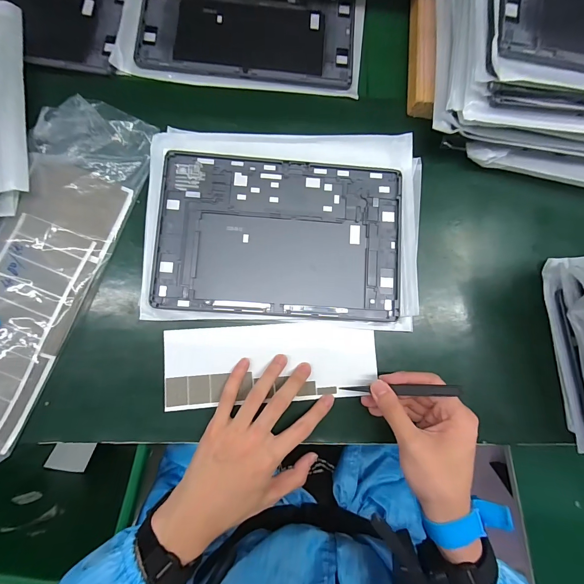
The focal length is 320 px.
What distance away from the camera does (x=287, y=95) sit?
0.38 meters

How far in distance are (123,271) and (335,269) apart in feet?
0.74

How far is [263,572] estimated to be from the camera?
0.892ft

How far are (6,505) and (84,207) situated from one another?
0.61m

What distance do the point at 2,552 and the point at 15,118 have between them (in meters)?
0.71

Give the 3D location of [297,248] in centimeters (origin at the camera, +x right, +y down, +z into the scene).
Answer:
(0.6, -4.6, 33.9)

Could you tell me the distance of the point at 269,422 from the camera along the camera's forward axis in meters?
0.29

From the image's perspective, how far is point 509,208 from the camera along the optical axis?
37.3 cm

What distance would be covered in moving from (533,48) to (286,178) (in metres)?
0.25

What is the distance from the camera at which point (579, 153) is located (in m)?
0.34

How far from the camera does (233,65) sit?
379 millimetres

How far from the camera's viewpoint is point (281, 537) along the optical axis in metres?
0.32

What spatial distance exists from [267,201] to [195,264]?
0.334ft

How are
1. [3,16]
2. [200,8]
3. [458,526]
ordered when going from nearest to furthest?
[458,526], [3,16], [200,8]

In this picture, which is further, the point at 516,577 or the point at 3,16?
the point at 3,16

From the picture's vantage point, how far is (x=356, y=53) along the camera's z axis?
0.39 m

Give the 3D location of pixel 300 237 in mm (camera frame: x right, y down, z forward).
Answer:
(9, -59, 340)

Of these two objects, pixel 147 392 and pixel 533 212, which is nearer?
pixel 147 392

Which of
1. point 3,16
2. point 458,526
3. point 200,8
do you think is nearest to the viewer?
point 458,526

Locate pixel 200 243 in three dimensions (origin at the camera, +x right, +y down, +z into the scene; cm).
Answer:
(-9.6, -5.0, 33.2)

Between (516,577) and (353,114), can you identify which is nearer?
(516,577)

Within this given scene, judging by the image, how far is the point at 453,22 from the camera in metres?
0.32

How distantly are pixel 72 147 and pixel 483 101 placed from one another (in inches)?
16.55
